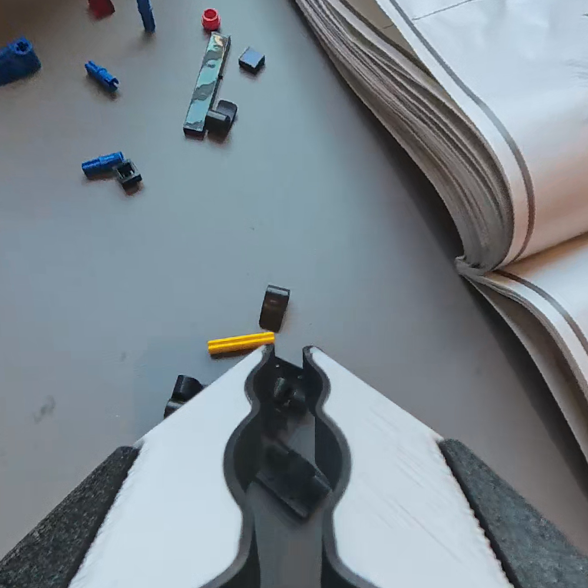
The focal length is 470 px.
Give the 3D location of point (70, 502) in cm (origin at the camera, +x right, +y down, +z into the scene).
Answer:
(-3.9, 3.6, 7.6)

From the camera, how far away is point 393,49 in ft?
0.601

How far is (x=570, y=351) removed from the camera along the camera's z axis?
0.139 meters

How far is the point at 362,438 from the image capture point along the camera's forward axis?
9.4cm

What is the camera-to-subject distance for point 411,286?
18.1 centimetres

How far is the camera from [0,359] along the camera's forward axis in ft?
0.535

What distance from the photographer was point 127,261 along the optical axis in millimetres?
181

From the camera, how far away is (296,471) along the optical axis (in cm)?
14.7

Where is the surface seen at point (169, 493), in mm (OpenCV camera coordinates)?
(-22, 35, 78)

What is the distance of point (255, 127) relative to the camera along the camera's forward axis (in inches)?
8.22

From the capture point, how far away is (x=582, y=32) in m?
0.173

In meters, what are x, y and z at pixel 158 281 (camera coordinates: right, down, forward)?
(-0.050, -0.002, 0.178)
